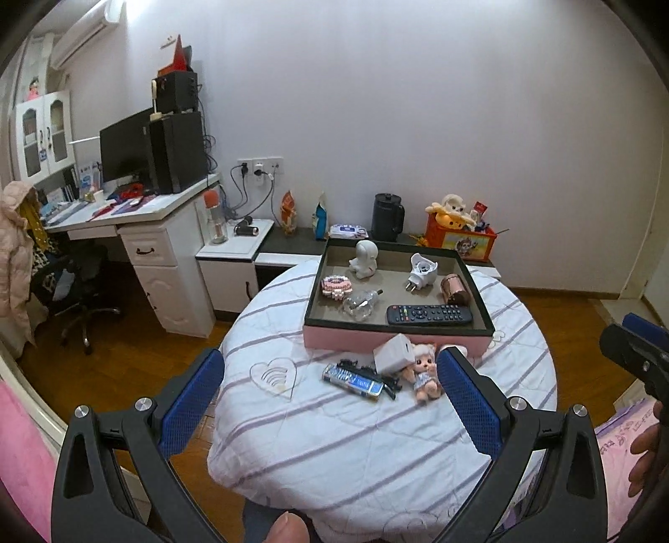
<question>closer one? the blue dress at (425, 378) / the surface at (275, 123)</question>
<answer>blue dress at (425, 378)</answer>
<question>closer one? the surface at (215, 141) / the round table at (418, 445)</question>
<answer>round table at (418, 445)</answer>
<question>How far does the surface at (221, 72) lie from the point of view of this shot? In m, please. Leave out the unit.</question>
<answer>0.933</answer>
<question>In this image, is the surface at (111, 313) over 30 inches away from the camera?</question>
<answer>Yes.</answer>
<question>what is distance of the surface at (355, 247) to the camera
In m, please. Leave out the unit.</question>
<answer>0.528</answer>
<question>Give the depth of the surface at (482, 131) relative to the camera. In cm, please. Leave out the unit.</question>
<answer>100.6</answer>
